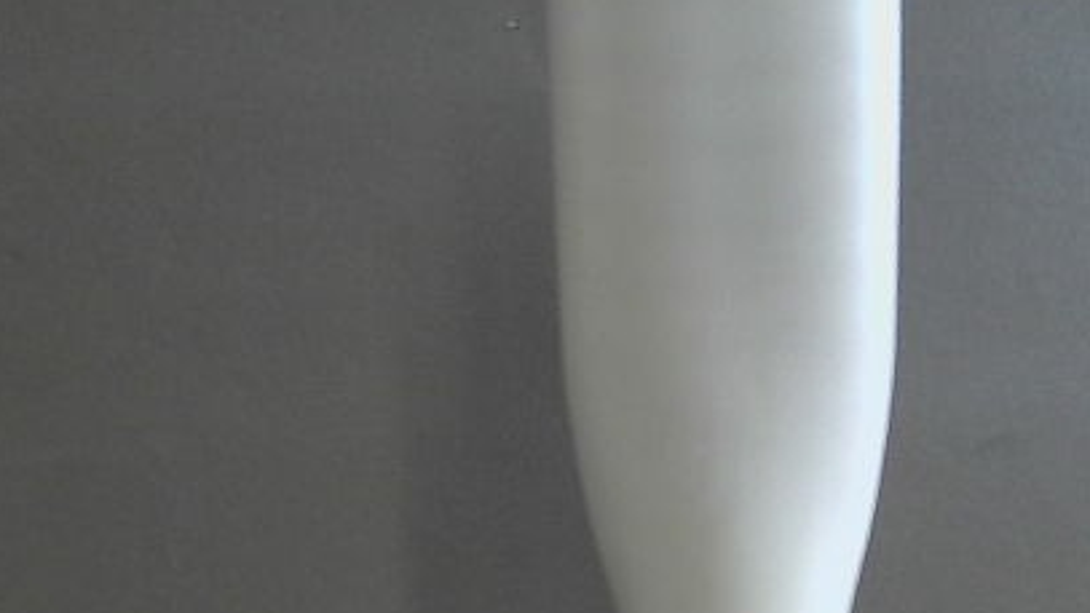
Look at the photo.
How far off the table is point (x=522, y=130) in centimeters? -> 0.0 cm
